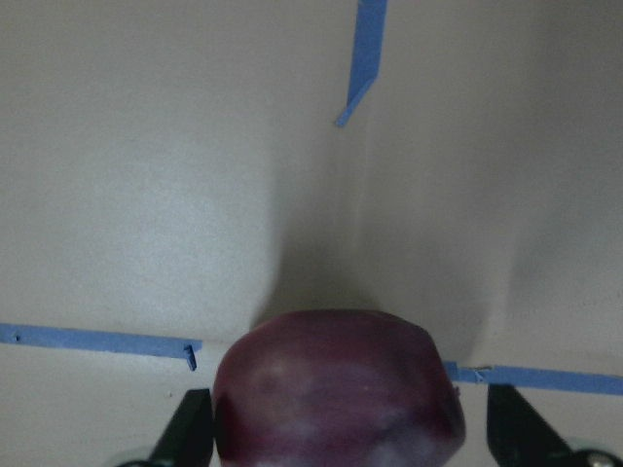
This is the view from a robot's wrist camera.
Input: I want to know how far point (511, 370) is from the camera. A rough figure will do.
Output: I'd say 0.19m.
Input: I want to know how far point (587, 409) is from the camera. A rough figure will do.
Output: I'd say 0.20m.
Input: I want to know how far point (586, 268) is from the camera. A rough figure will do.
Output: I'd say 0.18m.
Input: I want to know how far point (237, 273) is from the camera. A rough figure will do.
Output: I'd say 0.19m.
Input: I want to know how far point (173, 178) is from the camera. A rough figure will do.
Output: I'd say 0.17m.
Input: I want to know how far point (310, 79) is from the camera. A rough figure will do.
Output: I'd say 0.16m.
